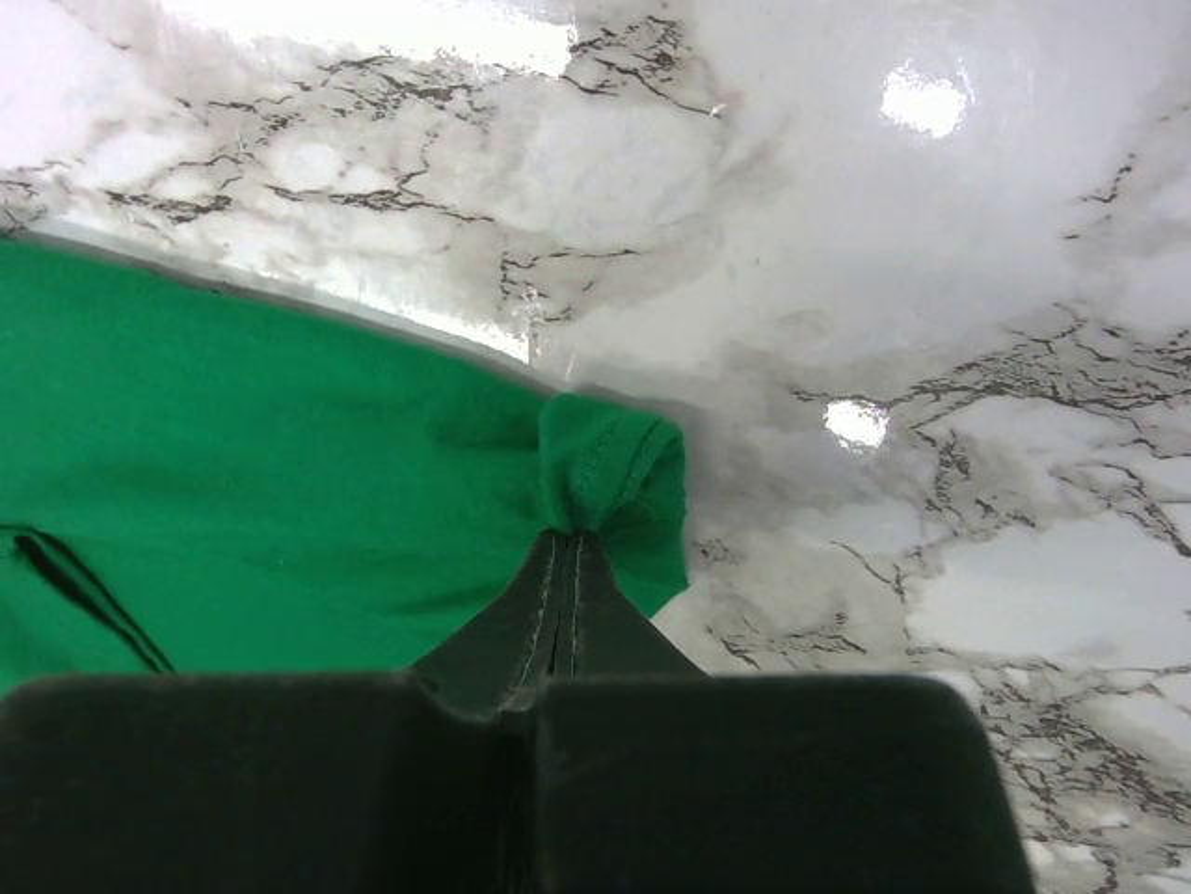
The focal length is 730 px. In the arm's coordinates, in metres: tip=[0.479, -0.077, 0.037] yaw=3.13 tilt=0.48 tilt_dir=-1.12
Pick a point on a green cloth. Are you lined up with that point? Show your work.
Green cloth: at (280, 488)
Where the gripper would land: (591, 502)
Offset right in the picture ≈ -0.075 m
Offset up in the picture ≈ -0.001 m
Picture right, in the arm's axes = (cos(yaw), sin(yaw)) = (cos(3.13), sin(3.13)) = (-1.000, 0.012)
Picture up, in the arm's axes = (-sin(yaw), cos(yaw)) = (-0.012, -1.000)
Move = offset right * picture right + offset up * picture up = -0.075 * (-1.000, 0.012) + (-0.001) * (-0.012, -1.000) = (0.075, 0.000) m
Goal = tip + move = (0.479, -0.077) + (0.075, 0.000) = (0.554, -0.077) m
Length of the move = sqrt(0.075^2 + 0.000^2) = 0.075 m
Lined up (within 0.02 m)? 0.075 >= 0.02, so no
